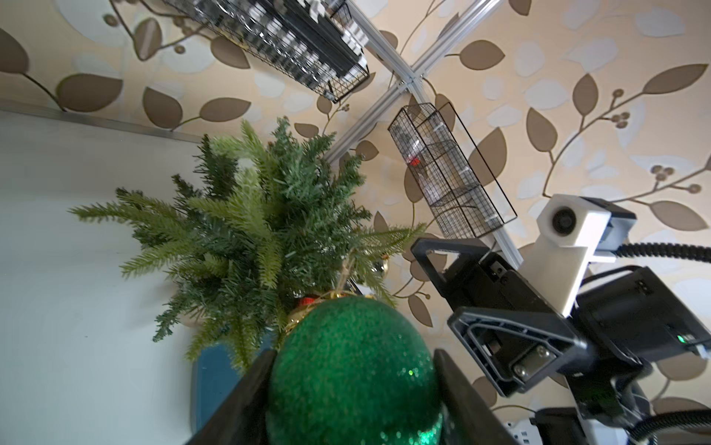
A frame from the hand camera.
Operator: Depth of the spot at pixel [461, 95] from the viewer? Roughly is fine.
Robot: 71 centimeters
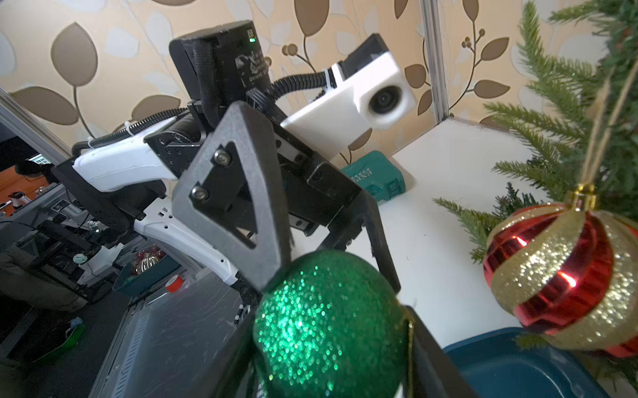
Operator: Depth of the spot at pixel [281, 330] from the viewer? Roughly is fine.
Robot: 8 centimeters
